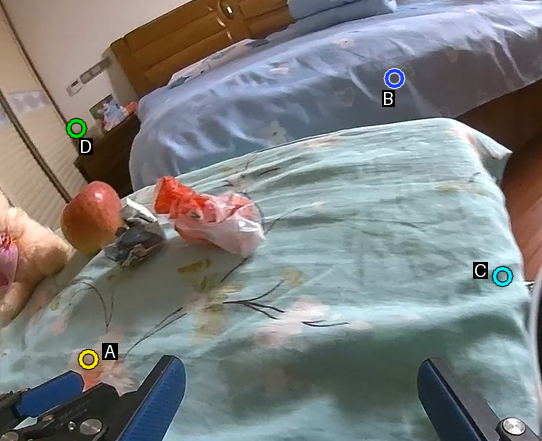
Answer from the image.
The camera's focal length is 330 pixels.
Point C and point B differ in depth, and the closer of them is point C.
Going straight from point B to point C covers 0.53 metres.
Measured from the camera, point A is 0.23 metres away.
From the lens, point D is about 2.08 metres away.
